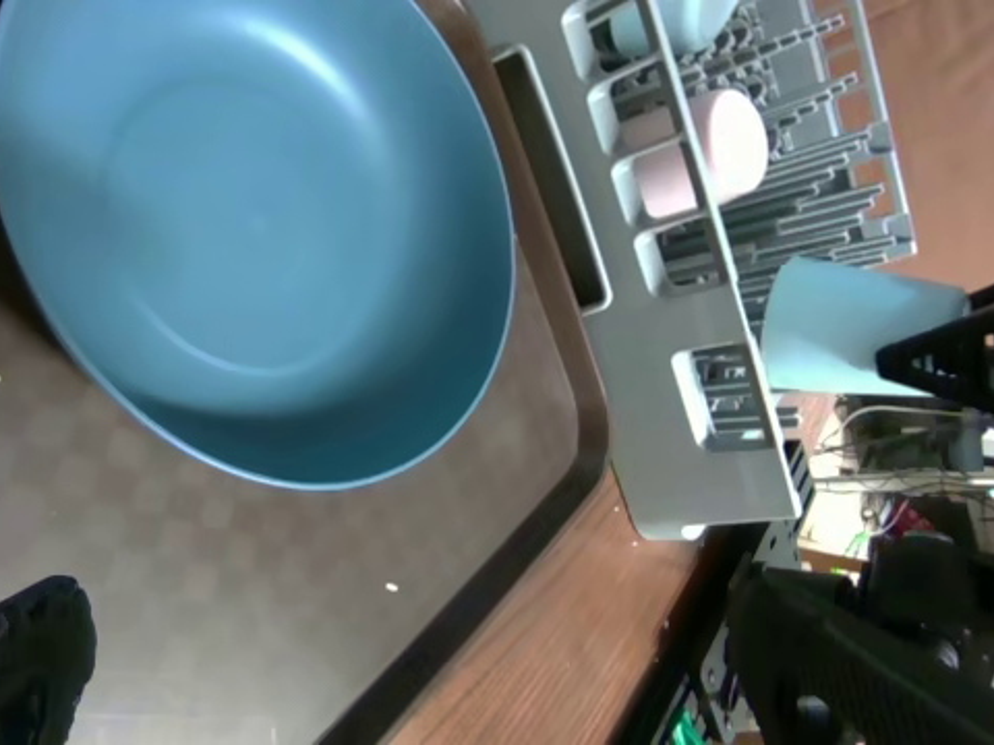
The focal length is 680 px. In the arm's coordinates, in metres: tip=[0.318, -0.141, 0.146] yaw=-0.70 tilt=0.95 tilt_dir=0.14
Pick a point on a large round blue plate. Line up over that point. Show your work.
Large round blue plate: at (257, 228)
Going straight down, the gripper lands at: (62, 549)
Error right in the picture ≈ 0.059 m
Error up in the picture ≈ 0.121 m
Picture right, in the arm's axes = (cos(yaw), sin(yaw)) = (cos(-0.70), sin(-0.70)) = (0.765, -0.644)
Picture up, in the arm's axes = (-sin(yaw), cos(yaw)) = (0.644, 0.765)
Move = error right · picture right + error up · picture up = 0.059 · (0.765, -0.644) + 0.121 · (0.644, 0.765) = (0.123, 0.055) m
Target = tip + move = (0.318, -0.141) + (0.123, 0.055) = (0.441, -0.086) m
Length of the move = √(0.123² + 0.055²) = 0.135 m
Lined up already (within 0.02 m)? 0.135 ≥ 0.02, so no
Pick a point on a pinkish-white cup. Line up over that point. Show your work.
Pinkish-white cup: at (736, 145)
Going straight down, the gripper lands at: (62, 549)
Error right in the picture ≈ 0.281 m
Error up in the picture ≈ 0.204 m
Picture right, in the arm's axes = (cos(yaw), sin(yaw)) = (cos(-0.70), sin(-0.70)) = (0.765, -0.644)
Picture up, in the arm's axes = (-sin(yaw), cos(yaw)) = (0.644, 0.765)
Move = error right · picture right + error up · picture up = 0.281 · (0.765, -0.644) + 0.204 · (0.644, 0.765) = (0.346, -0.025) m
Target = tip + move = (0.318, -0.141) + (0.346, -0.025) = (0.664, -0.166) m
Length of the move = √(0.346² + (-0.025)²) = 0.347 m
Lined up already (within 0.02 m)? 0.347 ≥ 0.02, so no
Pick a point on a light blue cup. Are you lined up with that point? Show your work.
Light blue cup: at (850, 321)
Going straight down, the gripper lands at: (62, 549)
Error right in the picture ≈ 0.329 m
Error up in the picture ≈ 0.110 m
Picture right, in the arm's axes = (cos(yaw), sin(yaw)) = (cos(-0.70), sin(-0.70)) = (0.765, -0.644)
Picture up, in the arm's axes = (-sin(yaw), cos(yaw)) = (0.644, 0.765)
Move = error right · picture right + error up · picture up = 0.329 · (0.765, -0.644) + 0.110 · (0.644, 0.765) = (0.323, -0.128) m
Target = tip + move = (0.318, -0.141) + (0.323, -0.128) = (0.641, -0.269) m
Length of the move = √(0.323² + (-0.128)²) = 0.347 m
Lined up (within 0.02 m)? 0.347 ≥ 0.02, so no
